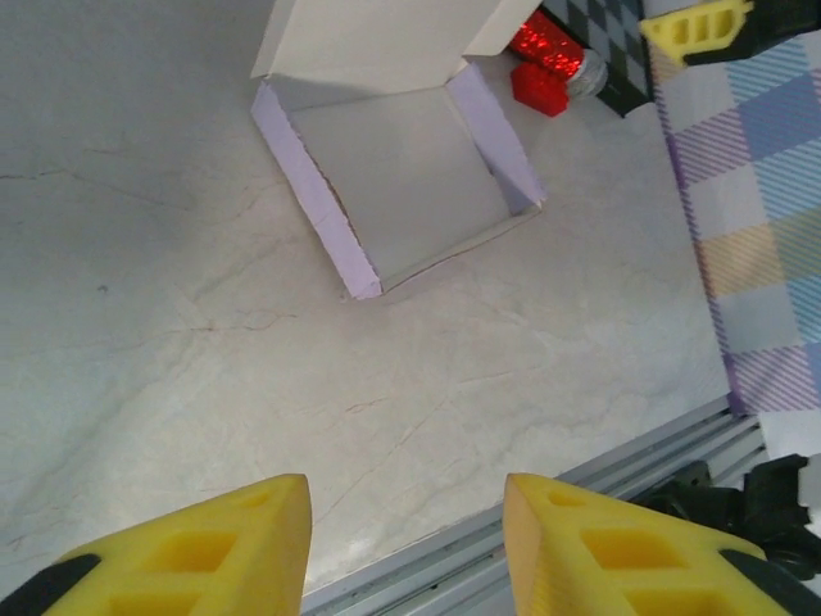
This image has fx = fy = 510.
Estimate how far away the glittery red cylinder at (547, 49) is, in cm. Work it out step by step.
Physical span ≈ 4.1 cm
Endpoints: (537, 63), (563, 32)
Span in the image = sqrt((563 - 537)^2 + (63 - 32)^2) = 40 px
Distance from the camera = focal length * physical span / span in the image = 510 * 4.1 / 40 = 52.3 cm
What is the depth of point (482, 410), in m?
0.38
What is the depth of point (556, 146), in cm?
53.0
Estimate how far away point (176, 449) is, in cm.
24.7
